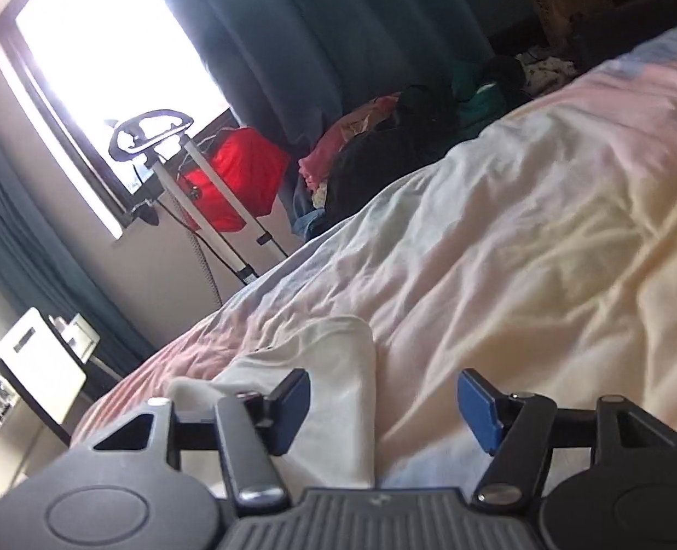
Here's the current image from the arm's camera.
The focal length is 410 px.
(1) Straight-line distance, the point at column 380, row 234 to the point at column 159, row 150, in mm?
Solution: 1000
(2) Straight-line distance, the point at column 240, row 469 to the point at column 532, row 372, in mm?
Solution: 216
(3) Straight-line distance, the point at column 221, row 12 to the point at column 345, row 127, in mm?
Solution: 654
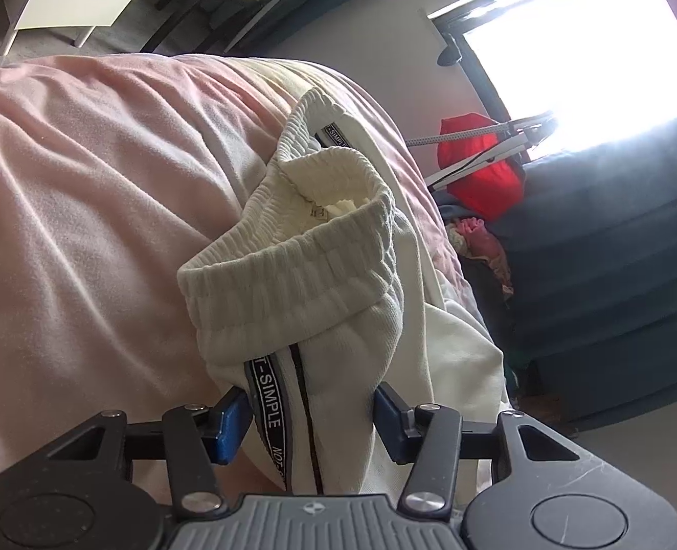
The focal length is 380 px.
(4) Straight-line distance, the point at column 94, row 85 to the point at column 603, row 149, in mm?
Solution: 1800
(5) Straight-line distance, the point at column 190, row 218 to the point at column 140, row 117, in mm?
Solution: 80
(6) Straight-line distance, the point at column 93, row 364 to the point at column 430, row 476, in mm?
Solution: 135
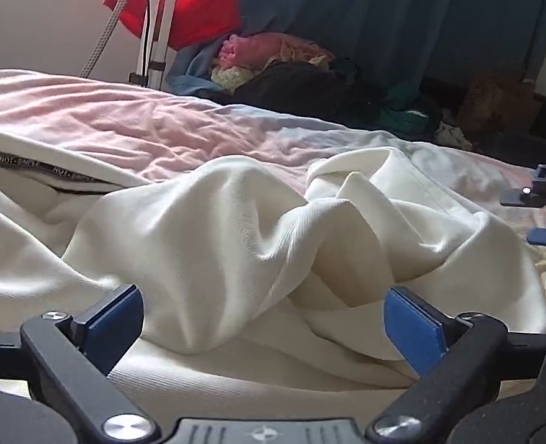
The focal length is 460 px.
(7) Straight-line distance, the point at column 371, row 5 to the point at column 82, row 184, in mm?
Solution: 1595
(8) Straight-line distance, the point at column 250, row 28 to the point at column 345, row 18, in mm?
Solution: 386
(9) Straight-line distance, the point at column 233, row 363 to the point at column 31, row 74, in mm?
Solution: 539
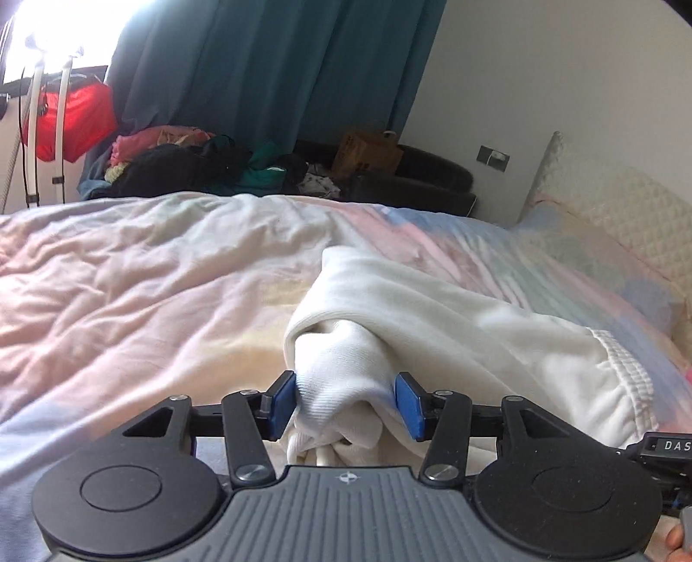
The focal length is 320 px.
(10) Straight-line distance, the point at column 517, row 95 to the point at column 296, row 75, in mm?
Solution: 1030
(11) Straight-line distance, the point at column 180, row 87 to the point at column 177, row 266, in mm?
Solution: 1249
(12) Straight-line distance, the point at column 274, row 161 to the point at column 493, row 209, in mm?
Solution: 971
